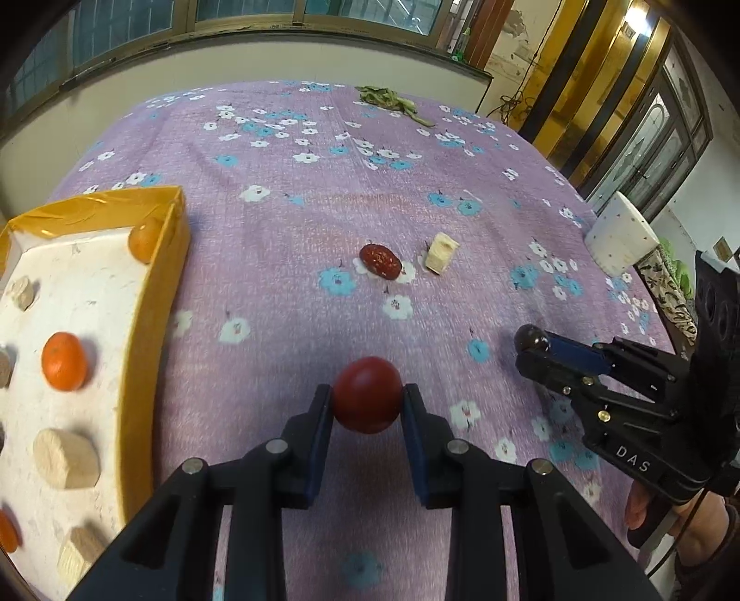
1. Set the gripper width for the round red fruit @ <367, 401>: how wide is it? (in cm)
2.7 cm
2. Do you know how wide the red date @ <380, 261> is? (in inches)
0.8 in
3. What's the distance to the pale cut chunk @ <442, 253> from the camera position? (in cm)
18.9 cm
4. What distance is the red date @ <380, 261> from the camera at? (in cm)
18.1 cm
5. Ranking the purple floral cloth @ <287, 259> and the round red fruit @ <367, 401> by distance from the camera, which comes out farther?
The purple floral cloth
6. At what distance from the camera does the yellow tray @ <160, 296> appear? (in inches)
4.9 in
